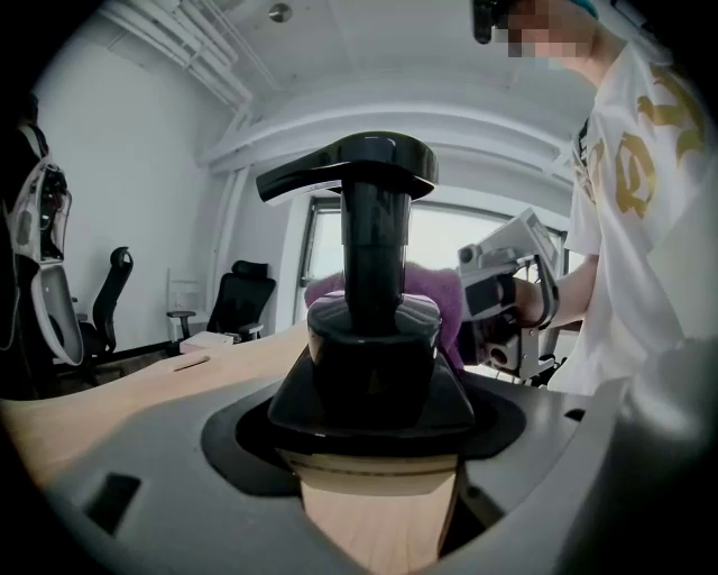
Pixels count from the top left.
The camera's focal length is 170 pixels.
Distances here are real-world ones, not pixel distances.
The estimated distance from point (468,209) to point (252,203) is two hundred six centimetres.
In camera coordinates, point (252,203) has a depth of one hundred forty-four centimetres.
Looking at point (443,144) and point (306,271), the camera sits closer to point (443,144).
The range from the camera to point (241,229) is one hundred forty-eight centimetres.
